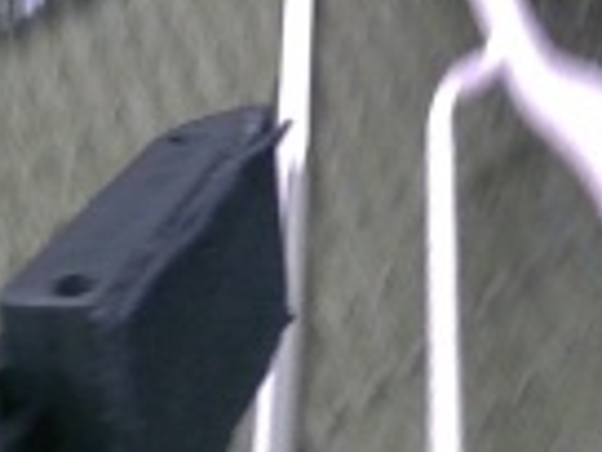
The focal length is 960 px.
Question: distance camera the surface at column 400, row 37
I need it in inches. Round it.
Answer: 12

Question: please estimate depth for the surface at column 135, row 374
I need it in inches. Round it.
Answer: 3

Question: Give me the range from the camera to the surface at column 427, row 11. I need it in inches. Round it.
Answer: 12

